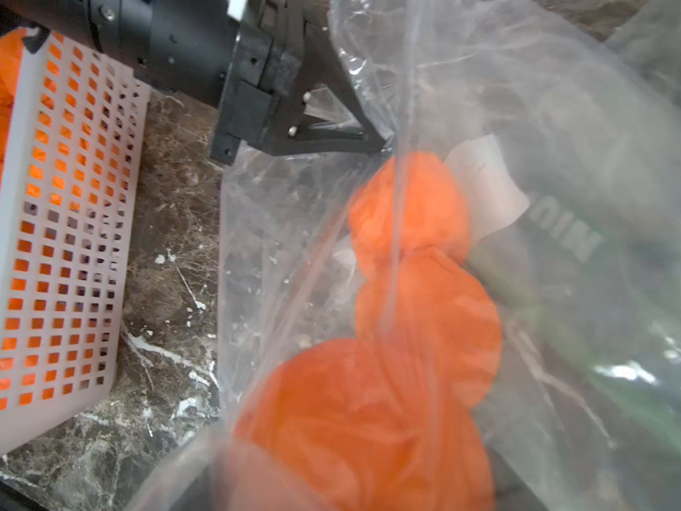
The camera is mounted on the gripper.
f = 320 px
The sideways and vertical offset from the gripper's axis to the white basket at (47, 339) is 7.7 in left and 1.2 in down.
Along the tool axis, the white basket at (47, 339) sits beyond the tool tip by 4.0 in.
